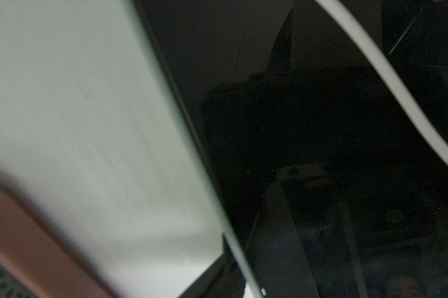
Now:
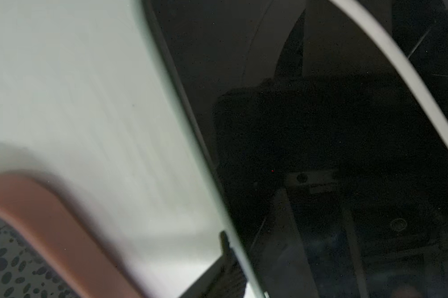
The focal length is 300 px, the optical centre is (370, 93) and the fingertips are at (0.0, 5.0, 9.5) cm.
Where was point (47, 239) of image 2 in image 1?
[4, 244]
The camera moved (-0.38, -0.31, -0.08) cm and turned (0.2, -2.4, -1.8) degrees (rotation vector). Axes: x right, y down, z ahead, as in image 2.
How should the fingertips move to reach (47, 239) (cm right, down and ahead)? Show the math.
Same point in image 1: (4, 244)
Lens distortion: small, but non-square pixels can throw off triangulation
Depth ~ 8.0 cm
Right of the camera ~ -8.7 cm
Down from the camera ~ 3.7 cm
Offset = (right, down, depth) - fingertips = (-8.7, 3.7, 8.0) - (0.0, 5.0, 9.5) = (-8.7, -1.3, -1.5) cm
Between the fingers? no
